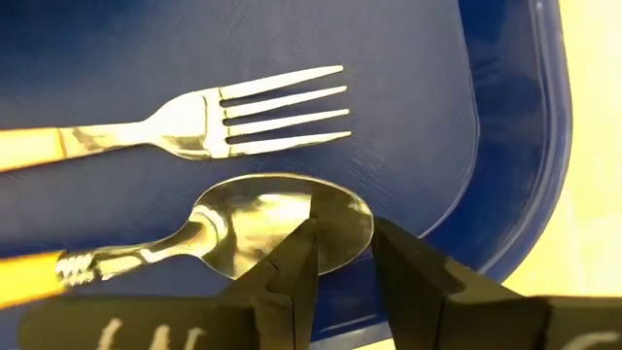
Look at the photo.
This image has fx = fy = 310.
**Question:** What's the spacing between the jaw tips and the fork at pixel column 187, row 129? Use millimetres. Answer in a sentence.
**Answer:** The distance from the fingertips to the fork at pixel column 187, row 129 is 65 millimetres.

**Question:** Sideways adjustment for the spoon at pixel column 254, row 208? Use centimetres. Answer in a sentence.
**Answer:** Measured left/right from the fingertips, the spoon at pixel column 254, row 208 sits 3.1 centimetres to the left.

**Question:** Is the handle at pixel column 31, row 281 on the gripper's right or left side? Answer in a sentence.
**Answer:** To center on the handle at pixel column 31, row 281, the arm must translate left.

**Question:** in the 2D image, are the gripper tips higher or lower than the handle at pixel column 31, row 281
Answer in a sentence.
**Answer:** The gripper tips are higher in the 2D image.

